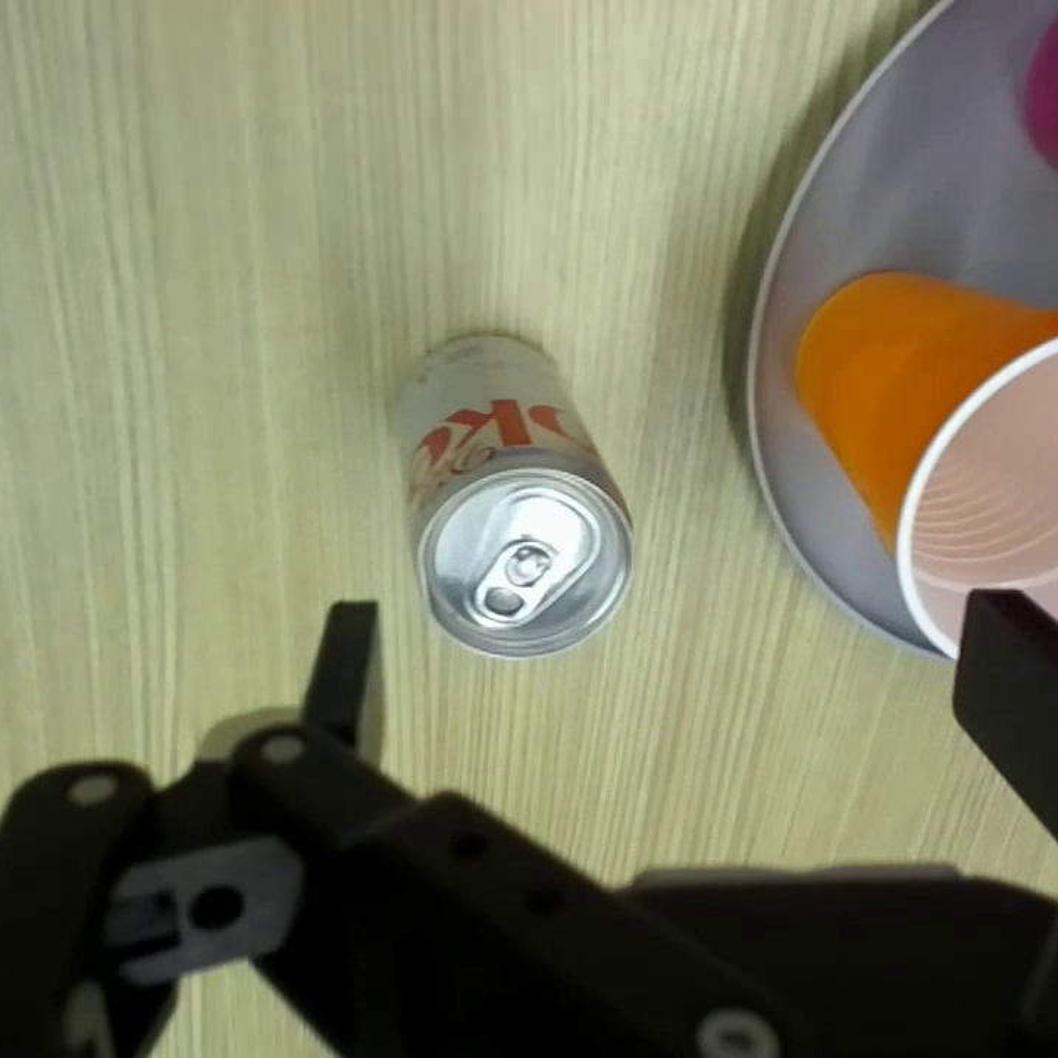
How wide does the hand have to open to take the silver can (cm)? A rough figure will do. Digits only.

5

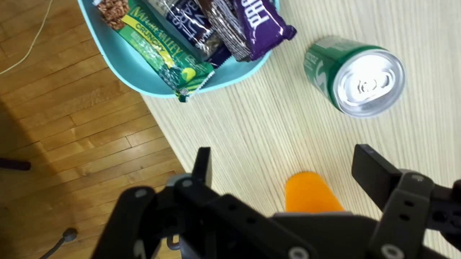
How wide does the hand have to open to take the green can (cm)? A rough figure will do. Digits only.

6

